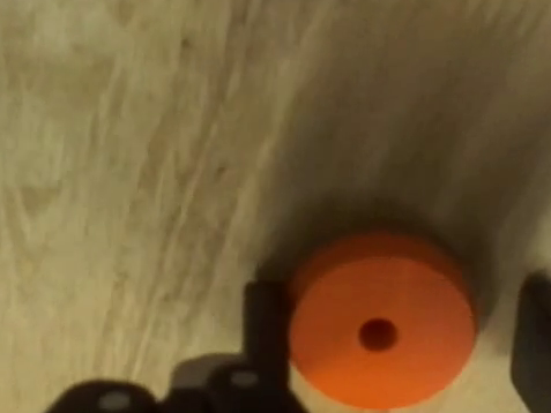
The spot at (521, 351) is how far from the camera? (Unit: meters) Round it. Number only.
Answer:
0.16
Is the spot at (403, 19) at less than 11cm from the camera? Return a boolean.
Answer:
False
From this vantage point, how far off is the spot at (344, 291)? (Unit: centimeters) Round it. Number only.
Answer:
15
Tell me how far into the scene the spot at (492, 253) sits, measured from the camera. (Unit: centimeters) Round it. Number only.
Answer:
16
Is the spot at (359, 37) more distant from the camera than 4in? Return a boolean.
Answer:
True
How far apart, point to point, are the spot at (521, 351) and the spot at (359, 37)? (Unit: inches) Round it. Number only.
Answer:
3
